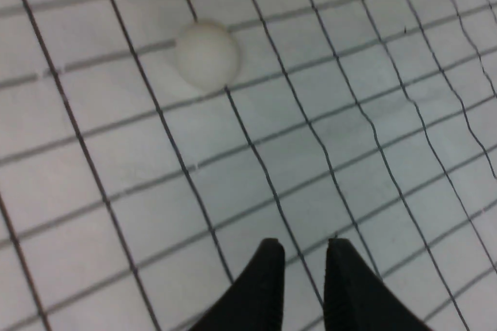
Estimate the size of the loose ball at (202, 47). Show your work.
True size ≈ 4.4 cm
Endpoints: (189, 25), (225, 86)
Size in pixels = √((225 − 189)² + (86 − 25)²) = 71 px
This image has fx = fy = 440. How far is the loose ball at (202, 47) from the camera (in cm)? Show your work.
Distance from the camera = focal length × true size / size in pixels = 440 × 4.4 / 71 = 27.3 cm
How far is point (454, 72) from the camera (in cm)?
39.6
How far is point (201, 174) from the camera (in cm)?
28.1
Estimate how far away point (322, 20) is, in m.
0.352
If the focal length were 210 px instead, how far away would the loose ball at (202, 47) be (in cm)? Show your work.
Distance from the camera = focal length × true size / size in pixels = 210 × 4.4 / 71 = 13.0 cm
